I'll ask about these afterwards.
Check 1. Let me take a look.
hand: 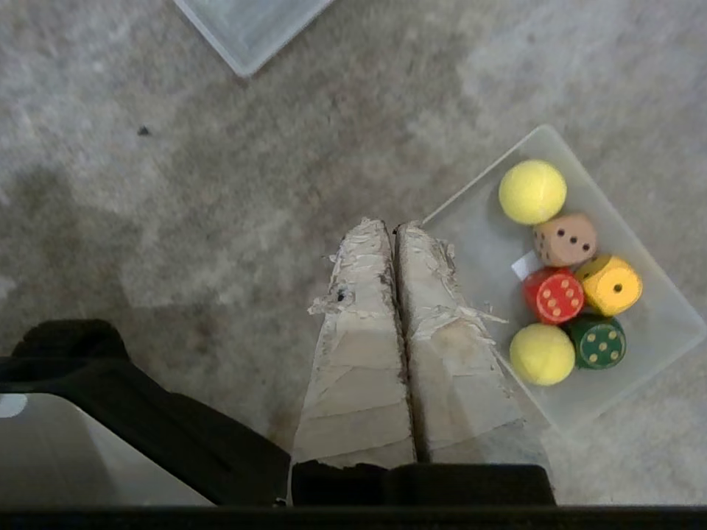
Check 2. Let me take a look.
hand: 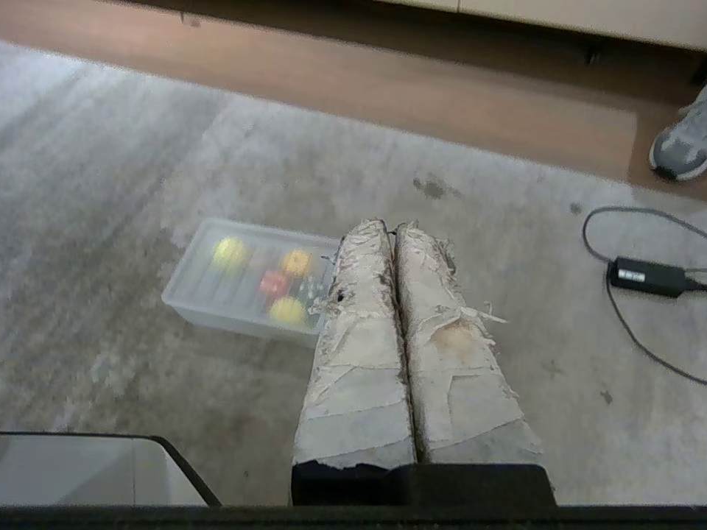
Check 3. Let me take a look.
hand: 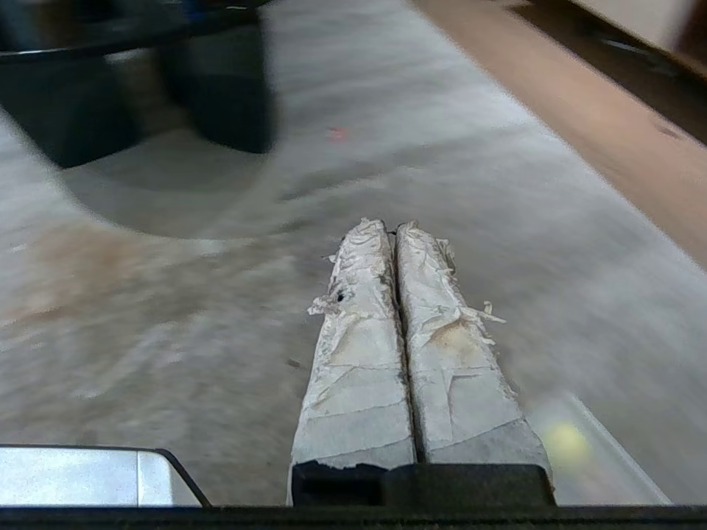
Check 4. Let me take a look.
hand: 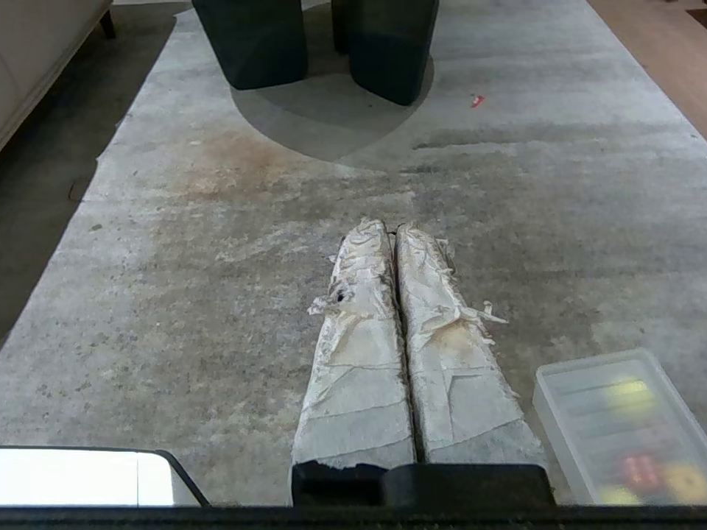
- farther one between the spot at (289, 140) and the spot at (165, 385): spot at (289, 140)
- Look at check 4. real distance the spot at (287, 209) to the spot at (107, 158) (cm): 54.1
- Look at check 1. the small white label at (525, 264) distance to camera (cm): 53.5
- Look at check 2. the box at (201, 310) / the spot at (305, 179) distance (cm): 38.2
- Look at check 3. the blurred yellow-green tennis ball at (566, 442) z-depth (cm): 69.3
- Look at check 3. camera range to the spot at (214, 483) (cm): 68.2
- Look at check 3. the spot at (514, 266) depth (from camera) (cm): 90.6
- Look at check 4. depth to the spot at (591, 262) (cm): 91.0
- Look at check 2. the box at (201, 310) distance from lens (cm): 74.7
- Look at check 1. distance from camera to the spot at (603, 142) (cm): 52.2
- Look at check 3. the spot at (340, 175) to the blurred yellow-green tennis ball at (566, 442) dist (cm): 71.5
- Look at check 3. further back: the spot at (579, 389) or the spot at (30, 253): spot at (30, 253)
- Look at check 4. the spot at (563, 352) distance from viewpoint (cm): 79.3
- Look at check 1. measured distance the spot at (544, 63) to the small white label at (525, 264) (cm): 22.0
